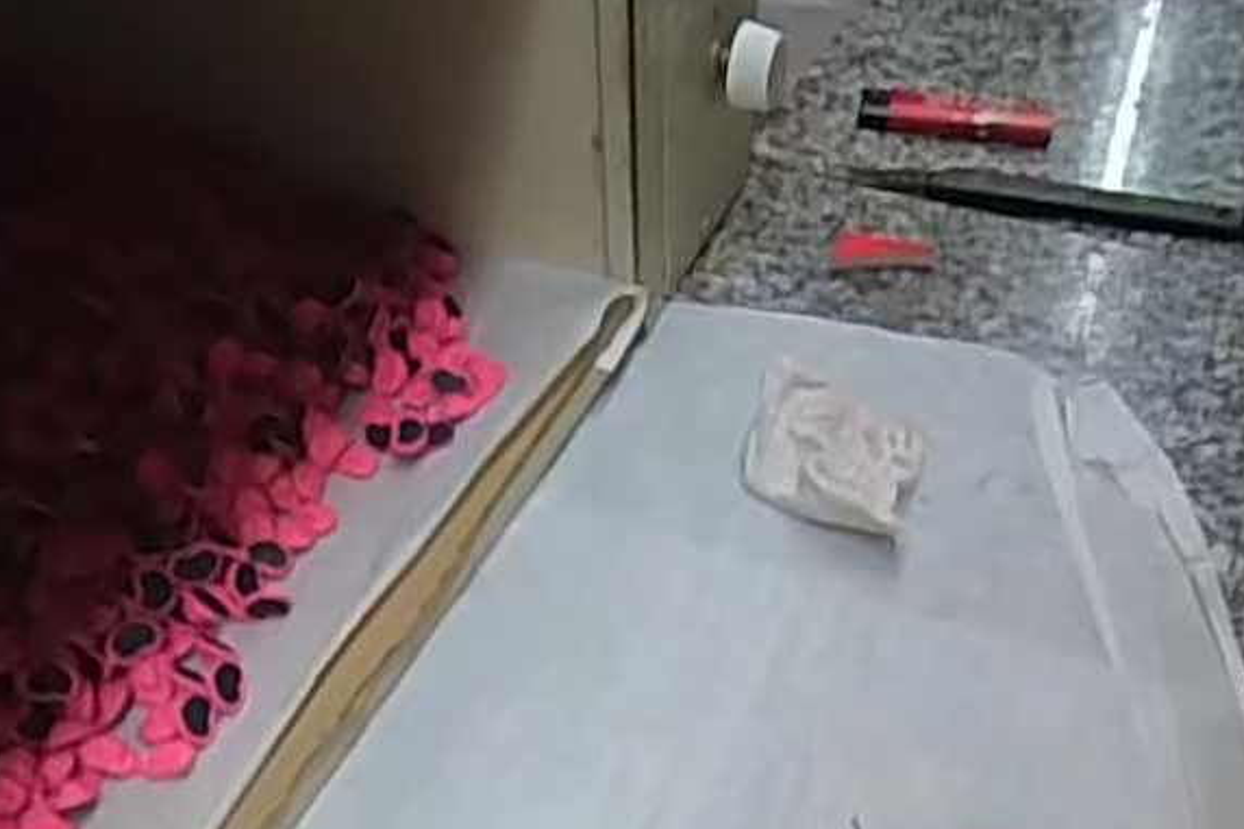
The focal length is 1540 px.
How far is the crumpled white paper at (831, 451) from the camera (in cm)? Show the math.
Edge pixels: (749, 424), (917, 485)
True size ≈ 5.2 cm
Apparent size = √((917 − 749)² + (485 − 424)²) = 179 px
Depth = focal length × true size / apparent size = 1540 × 5.2 / 179 = 44.7 cm
